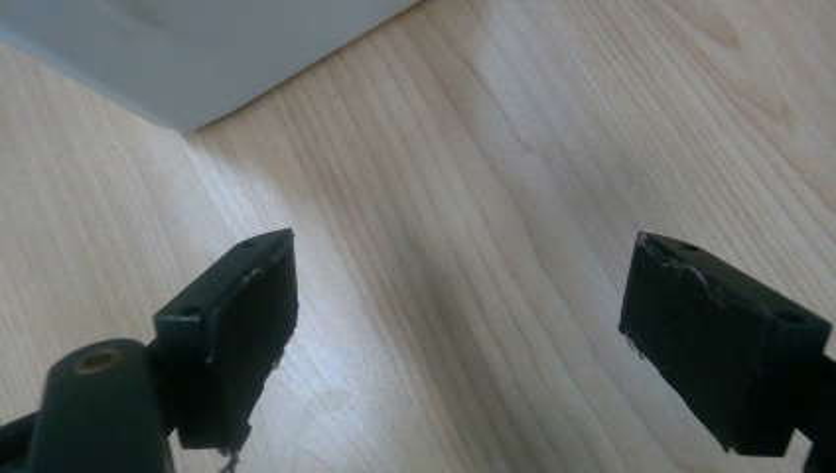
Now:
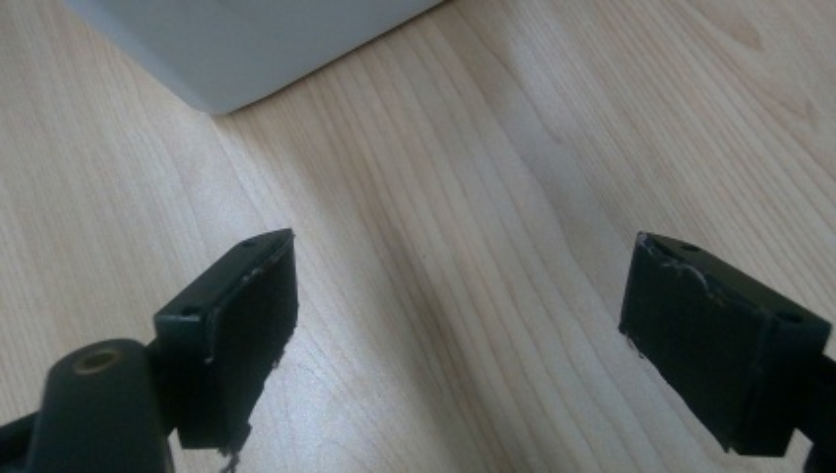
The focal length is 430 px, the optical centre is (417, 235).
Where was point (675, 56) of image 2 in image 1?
[649, 57]
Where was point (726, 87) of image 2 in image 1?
[701, 89]
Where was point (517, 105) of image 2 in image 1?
[486, 113]
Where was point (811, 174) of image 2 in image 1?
[785, 178]
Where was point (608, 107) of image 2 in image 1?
[579, 113]
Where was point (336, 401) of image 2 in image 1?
[309, 413]
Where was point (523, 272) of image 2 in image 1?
[492, 284]
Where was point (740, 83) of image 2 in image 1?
[715, 85]
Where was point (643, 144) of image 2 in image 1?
[615, 151]
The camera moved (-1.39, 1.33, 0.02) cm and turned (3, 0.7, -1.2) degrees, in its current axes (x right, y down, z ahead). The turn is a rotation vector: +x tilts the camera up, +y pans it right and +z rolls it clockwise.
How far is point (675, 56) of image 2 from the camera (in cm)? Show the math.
Match in image 1: (649, 57)
Lens distortion: small
Corrected for the turn = (649, 57) rotated by (-3, -0.7, 1.2) degrees = (641, 89)
Shift in x = 641 - 675 = -34 px
Pixels from centre = 641 - 417 = 224 px
Depth = (focal length * move right - pixels from centre * move ahead) / shift = (430 * (-1.39) - 224 * 0.02) / (-34) = (-597.7 - 4.48) / (-34) = -602.18 / (-34) = 17.7 cm
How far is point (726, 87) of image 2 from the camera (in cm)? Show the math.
Match in image 1: (701, 89)
Lens distortion: small
Corrected for the turn = (701, 89) rotated by (-3, -0.7, 1.2) degrees = (692, 120)
Shift in x = 692 - 726 = -34 px
Pixels from centre = 692 - 417 = 275 px
Depth = (focal length * move right - pixels from centre * move ahead) / shift = (430 * (-1.39) - 275 * 0.02) / (-34) = (-597.7 - 5.5) / (-34) = -603.2 / (-34) = 17.7 cm
